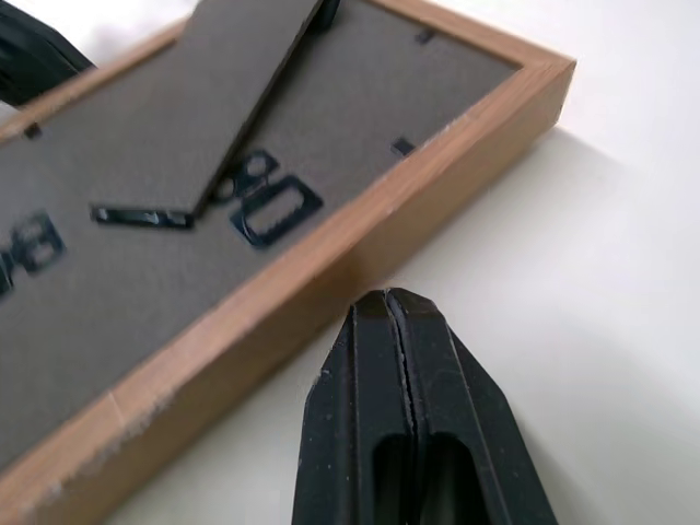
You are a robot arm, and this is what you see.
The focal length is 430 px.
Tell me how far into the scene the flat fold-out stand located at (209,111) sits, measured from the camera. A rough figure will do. 5 inches.
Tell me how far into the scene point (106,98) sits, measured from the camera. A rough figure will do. 6 inches.
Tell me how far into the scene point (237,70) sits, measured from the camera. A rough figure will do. 5 inches.
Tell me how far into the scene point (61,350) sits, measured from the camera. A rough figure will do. 4 inches.
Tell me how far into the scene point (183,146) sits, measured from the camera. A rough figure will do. 5 inches.
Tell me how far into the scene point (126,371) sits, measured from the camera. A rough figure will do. 4 inches.
